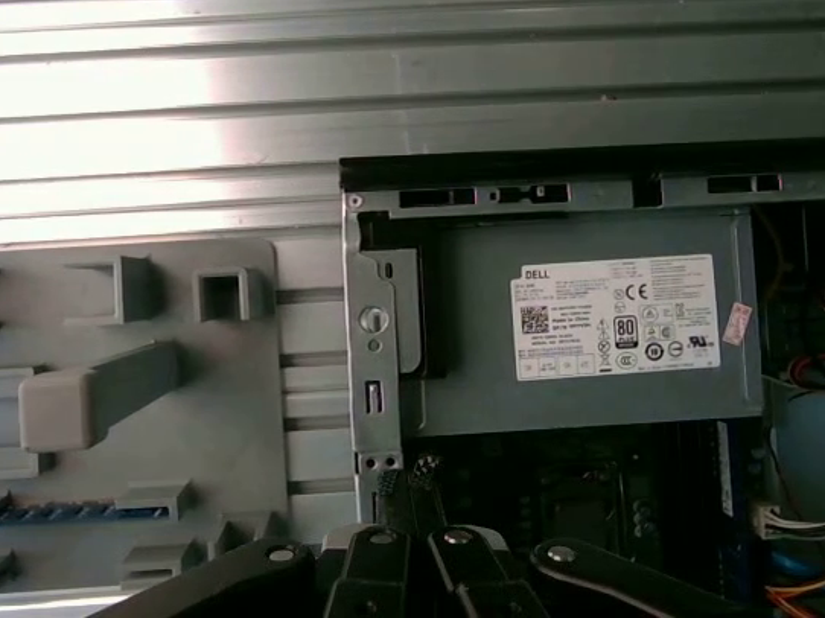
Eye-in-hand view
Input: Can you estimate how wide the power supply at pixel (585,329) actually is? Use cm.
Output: 7.7 cm.
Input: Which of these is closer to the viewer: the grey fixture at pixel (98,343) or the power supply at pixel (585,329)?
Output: The power supply.
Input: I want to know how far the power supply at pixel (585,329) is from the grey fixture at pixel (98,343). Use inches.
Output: 11.4 in.
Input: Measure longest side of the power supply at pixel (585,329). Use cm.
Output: 11.4 cm.
